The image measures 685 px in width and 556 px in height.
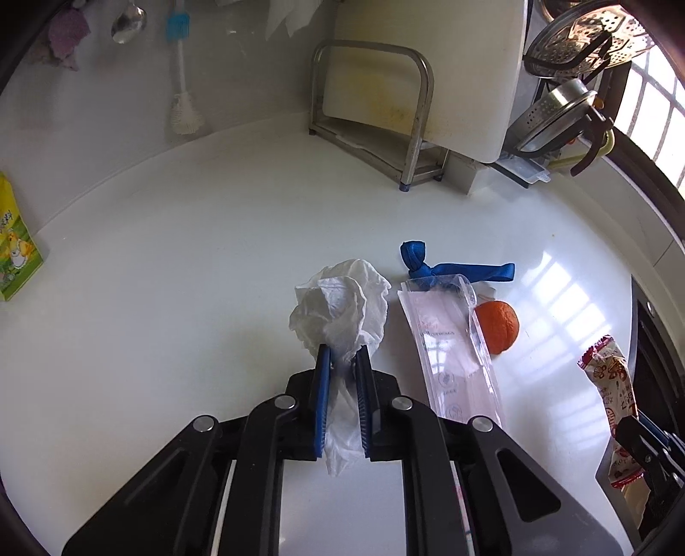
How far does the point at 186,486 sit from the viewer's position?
0.133 feet

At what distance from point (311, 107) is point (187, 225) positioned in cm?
27.3

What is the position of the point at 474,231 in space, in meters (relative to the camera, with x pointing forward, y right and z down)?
(0.261, 0.146, -0.061)

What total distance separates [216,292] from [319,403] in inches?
5.66

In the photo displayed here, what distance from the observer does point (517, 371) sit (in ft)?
0.540

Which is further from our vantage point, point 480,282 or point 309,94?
point 309,94

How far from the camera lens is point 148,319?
16.5cm

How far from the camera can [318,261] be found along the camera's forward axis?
214 millimetres

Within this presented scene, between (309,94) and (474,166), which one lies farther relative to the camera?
(309,94)

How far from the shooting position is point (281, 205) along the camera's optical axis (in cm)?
25.7

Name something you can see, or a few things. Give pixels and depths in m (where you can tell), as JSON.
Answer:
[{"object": "clear plastic sleeve", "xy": [450, 347]}, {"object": "blue ribbon", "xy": [453, 267], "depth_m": 0.200}, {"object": "crumpled white tissue", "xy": [340, 306], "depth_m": 0.122}, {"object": "metal stand", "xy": [410, 99], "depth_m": 0.219}, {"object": "yellow-green pouch", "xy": [13, 256]}]

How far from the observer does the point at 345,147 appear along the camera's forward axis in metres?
0.345

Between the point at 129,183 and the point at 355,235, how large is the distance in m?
0.324

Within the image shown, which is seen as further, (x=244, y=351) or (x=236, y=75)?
(x=236, y=75)

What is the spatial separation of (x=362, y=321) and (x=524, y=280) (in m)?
0.209

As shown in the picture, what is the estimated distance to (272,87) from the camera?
29.8 cm

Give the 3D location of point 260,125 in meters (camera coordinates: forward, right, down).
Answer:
(0.337, -0.126, -0.248)

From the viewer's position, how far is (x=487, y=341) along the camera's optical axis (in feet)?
0.550
